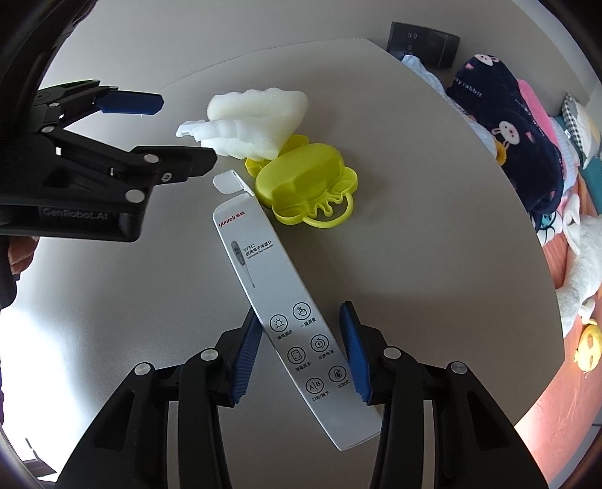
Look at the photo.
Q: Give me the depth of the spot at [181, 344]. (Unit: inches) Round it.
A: The depth is 5 inches.
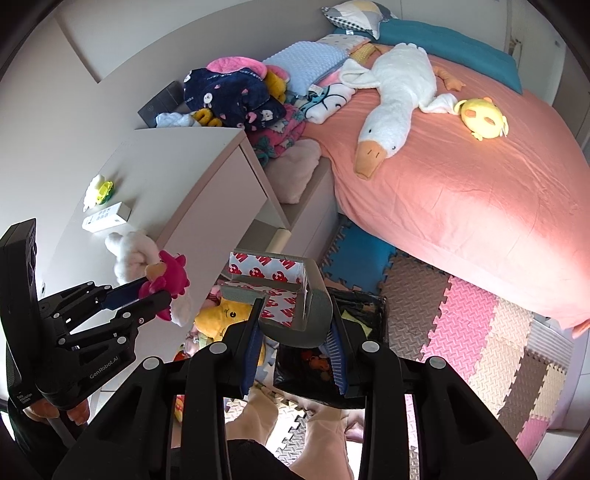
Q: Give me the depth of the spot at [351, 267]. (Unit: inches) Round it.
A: The depth is 38 inches.
